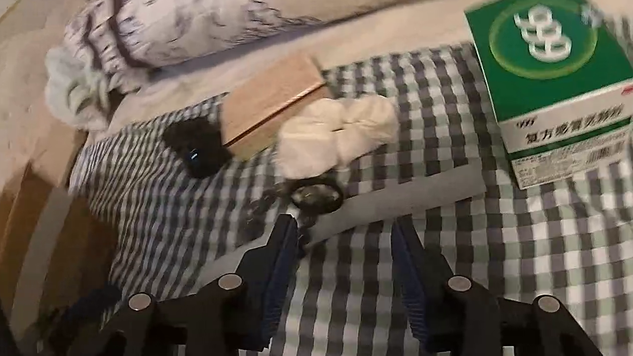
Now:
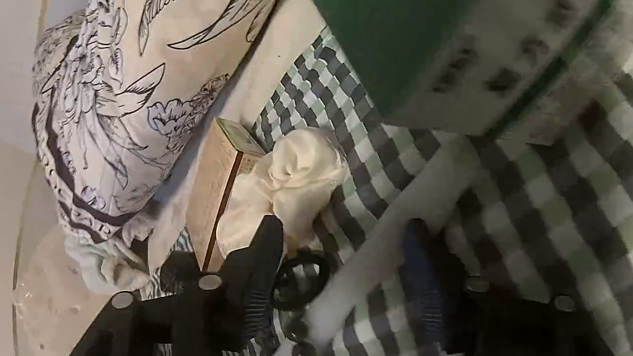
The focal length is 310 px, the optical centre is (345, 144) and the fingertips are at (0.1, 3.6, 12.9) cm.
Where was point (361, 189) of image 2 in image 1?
[401, 153]
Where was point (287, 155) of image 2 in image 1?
[368, 107]
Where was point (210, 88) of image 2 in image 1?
[303, 21]
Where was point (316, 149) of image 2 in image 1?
[389, 115]
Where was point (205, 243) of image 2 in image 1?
[243, 127]
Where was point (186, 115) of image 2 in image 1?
[271, 26]
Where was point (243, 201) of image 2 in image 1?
[320, 115]
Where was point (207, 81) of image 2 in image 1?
[305, 16]
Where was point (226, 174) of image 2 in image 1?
[301, 90]
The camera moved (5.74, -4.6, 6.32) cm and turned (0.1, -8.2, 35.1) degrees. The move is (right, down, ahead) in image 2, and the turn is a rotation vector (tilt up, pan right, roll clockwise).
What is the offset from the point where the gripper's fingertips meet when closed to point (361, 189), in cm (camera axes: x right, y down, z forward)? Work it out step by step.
Same point in image 1: (401, 153)
Lens distortion: small
Corrected for the turn = (401, 153) rotated by (-0.1, 8.2, -35.1) degrees = (440, 105)
Disparity in y = 105 - 189 = -84 px
Pixels from centre = 105 - 144 = -39 px
Depth = (focal length * move down - pixels from centre * move ahead) / disparity = (310 * (-4.6) - (-39) * 6.32) / (-84) = (-1426 - (-246.48)) / (-84) = -1179.52 / (-84) = 14.0 cm
Right of the camera = (x - centre x) * depth / focal length = (361 - 345) * 14.0 / 310 = 0.7 cm
Down from the camera = (y - centre y) * depth / focal length = (189 - 144) * 14.0 / 310 = 2.0 cm
From the fingertips = (right, down, depth) - fingertips = (0.7, 2.0, 14.0) - (0.1, 3.6, 12.9) = (0.6, -1.6, 1.1) cm
Would the fingertips close on that exact spot? maybe
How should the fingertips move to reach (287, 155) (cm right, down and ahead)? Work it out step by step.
Same point in image 1: (368, 107)
Lens distortion: small
Corrected for the turn = (368, 107) rotated by (-0.1, 8.2, -35.1) degrees = (385, 87)
Disparity in x = 385 - 287 = 98 px
Pixels from centre = 385 - 345 = 40 px
Depth = (focal length * move right - pixels from centre * move ahead) / disparity = (310 * 5.74 - 40 * 6.32) / 98 = (1779.4 - 252.8) / 98 = 1526.6 / 98 = 15.6 cm
Right of the camera = (x - centre x) * depth / focal length = (287 - 345) * 15.6 / 310 = -2.9 cm
Down from the camera = (y - centre y) * depth / focal length = (155 - 144) * 15.6 / 310 = 0.6 cm
From the fingertips = (right, down, depth) - fingertips = (-2.9, 0.6, 15.6) - (0.1, 3.6, 12.9) = (-3.0, -3.0, 2.7) cm
Would the fingertips close on that exact spot? no
